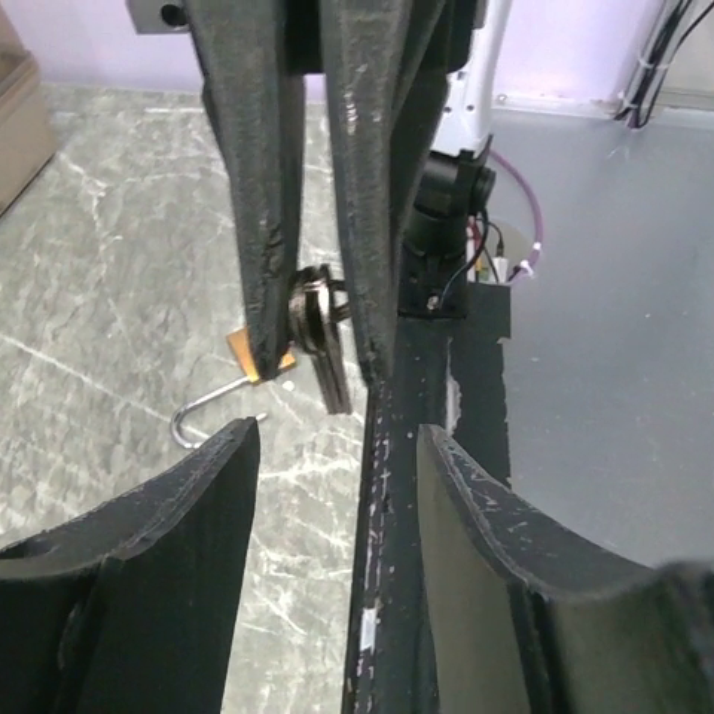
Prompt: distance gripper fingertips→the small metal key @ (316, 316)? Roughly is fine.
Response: 0.05m

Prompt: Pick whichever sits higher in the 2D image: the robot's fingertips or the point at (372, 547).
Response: the robot's fingertips

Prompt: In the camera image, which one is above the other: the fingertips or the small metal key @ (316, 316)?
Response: the small metal key @ (316, 316)

